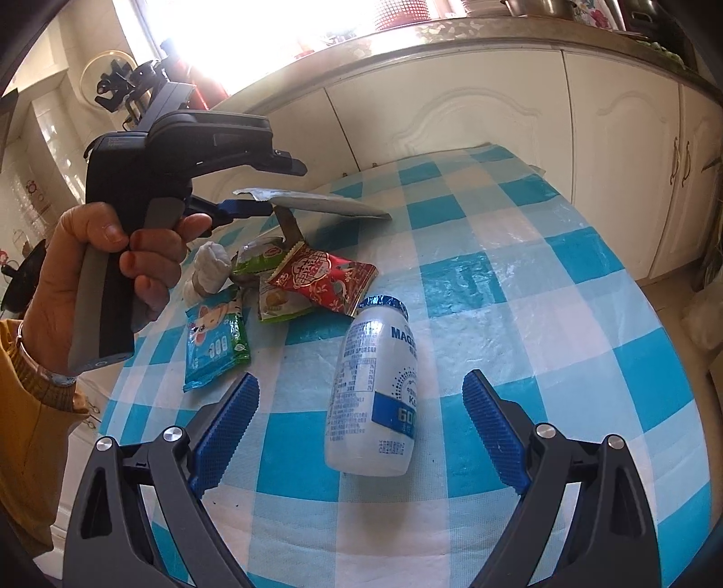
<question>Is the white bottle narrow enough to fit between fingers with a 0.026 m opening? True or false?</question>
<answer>false</answer>
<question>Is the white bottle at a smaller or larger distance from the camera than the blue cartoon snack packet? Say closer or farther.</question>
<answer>closer</answer>
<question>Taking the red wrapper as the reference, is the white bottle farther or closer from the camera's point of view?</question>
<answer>closer</answer>
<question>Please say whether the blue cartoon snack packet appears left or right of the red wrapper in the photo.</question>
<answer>left</answer>
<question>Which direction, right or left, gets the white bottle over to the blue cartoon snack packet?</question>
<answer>left</answer>
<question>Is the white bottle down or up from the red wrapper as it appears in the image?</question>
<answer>down</answer>
